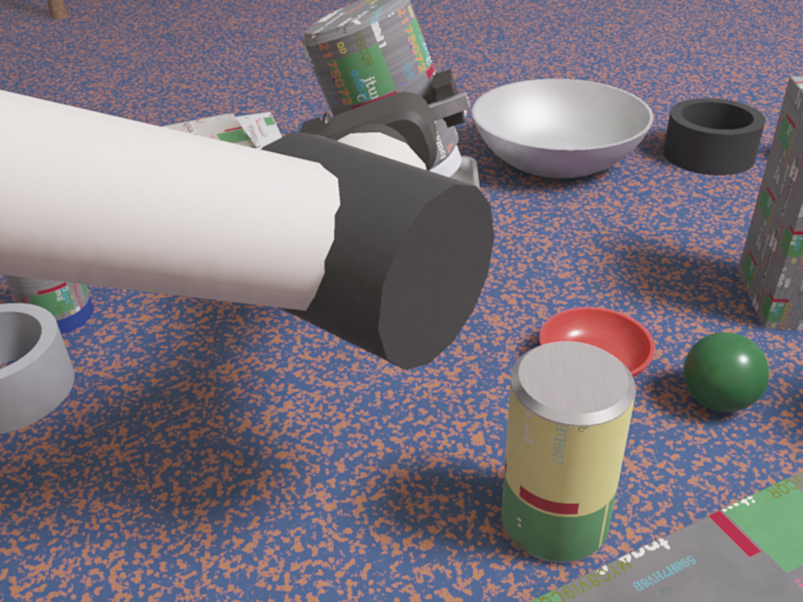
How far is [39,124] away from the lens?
0.30 metres

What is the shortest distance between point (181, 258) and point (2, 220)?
0.07m

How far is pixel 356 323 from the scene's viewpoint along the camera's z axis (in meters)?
0.36

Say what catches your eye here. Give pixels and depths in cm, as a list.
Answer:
- ball (726, 372): 53.4 cm
- can (565, 448): 41.0 cm

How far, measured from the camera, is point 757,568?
0.44m

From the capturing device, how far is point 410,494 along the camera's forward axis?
0.52m

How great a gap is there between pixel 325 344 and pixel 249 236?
1.010 ft

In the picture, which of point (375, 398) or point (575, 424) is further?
point (375, 398)

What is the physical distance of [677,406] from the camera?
0.57 meters

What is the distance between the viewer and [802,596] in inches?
16.60

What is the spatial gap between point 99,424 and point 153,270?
290 mm

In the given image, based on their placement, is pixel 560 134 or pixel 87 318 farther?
pixel 560 134

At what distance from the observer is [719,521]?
46.2 cm

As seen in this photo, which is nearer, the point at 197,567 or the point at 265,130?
the point at 197,567

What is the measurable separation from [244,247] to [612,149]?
1.799 feet

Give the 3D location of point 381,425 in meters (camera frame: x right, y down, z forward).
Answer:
(-0.015, 0.090, 0.567)

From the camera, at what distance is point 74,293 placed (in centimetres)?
65.9

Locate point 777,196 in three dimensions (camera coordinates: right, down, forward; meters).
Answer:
(0.296, -0.082, 0.621)
